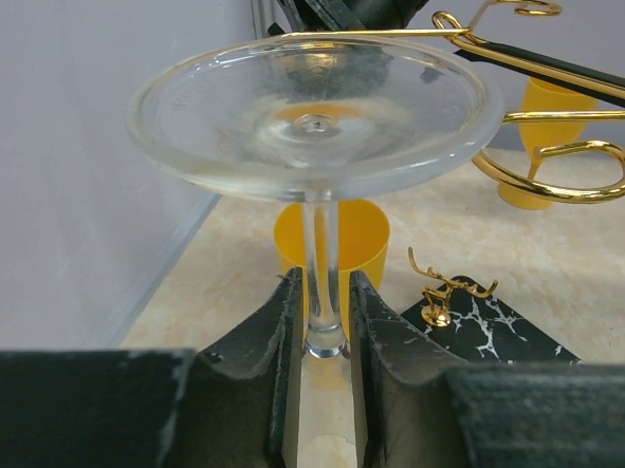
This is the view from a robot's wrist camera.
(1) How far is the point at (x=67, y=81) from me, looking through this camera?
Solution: 360 mm.
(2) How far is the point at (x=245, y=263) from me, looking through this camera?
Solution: 501 mm.
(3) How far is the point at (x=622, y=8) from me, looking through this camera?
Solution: 548 mm.
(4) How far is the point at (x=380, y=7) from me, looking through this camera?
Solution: 295 mm.
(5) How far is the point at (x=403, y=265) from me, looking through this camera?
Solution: 485 mm.
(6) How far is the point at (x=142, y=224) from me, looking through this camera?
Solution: 483 mm.
